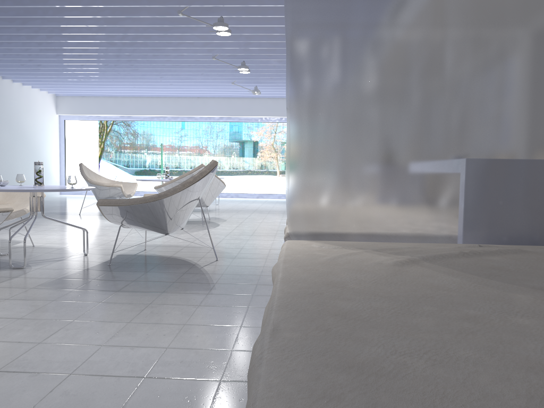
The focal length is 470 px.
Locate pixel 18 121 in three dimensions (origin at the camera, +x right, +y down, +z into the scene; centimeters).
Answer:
(-545, -178, 1015)

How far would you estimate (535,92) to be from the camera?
1.98 metres

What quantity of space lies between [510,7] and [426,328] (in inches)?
66.2

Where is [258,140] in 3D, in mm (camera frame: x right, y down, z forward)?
(-366, -1783, 13234)

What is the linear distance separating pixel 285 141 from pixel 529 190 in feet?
37.2

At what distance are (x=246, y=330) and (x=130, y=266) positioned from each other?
155 centimetres

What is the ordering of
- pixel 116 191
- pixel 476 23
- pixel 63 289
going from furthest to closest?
pixel 116 191 > pixel 63 289 > pixel 476 23

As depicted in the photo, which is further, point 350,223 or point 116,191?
point 116,191

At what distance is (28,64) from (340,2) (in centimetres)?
811

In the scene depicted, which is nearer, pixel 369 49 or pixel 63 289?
pixel 369 49

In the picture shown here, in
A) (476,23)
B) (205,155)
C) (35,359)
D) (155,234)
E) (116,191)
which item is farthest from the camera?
(205,155)

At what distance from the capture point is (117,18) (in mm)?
5850

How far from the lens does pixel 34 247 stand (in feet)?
13.1

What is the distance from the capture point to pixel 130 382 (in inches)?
59.1

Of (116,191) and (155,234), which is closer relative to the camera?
(155,234)

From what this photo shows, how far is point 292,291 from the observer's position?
1.09 meters

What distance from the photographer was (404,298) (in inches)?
41.3

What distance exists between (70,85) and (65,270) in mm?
8243

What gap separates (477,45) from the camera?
196 cm

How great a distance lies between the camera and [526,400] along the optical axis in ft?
1.84

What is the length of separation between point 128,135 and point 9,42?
21.2 feet

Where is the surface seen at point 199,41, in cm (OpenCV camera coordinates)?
(-100, -225, 652)

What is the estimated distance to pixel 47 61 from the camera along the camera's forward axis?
8062mm
